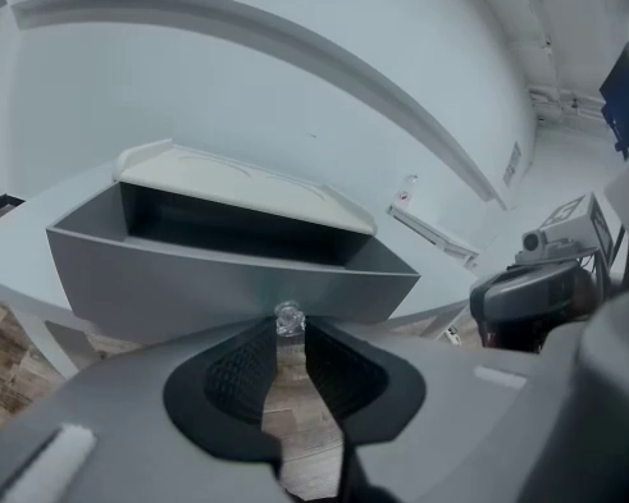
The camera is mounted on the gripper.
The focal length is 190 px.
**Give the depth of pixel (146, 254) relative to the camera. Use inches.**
3.5in or so.

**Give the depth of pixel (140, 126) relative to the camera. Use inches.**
24.9in or so.

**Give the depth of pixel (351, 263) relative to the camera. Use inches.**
8.8in or so.

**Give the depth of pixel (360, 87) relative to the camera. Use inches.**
35.9in or so.

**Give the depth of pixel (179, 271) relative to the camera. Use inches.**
3.7in or so.

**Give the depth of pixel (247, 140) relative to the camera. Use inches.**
35.2in or so.

